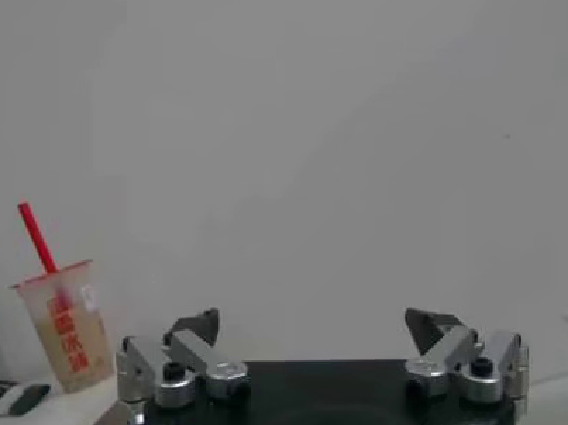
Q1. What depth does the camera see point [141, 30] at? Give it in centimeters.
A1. 62.6 centimeters.

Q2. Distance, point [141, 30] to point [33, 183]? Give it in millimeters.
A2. 269 millimeters.

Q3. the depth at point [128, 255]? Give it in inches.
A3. 26.1 inches.

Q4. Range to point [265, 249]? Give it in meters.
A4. 0.642 meters.

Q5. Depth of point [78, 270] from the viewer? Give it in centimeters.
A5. 54.9 centimeters.

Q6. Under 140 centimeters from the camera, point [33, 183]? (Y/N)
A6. Y.

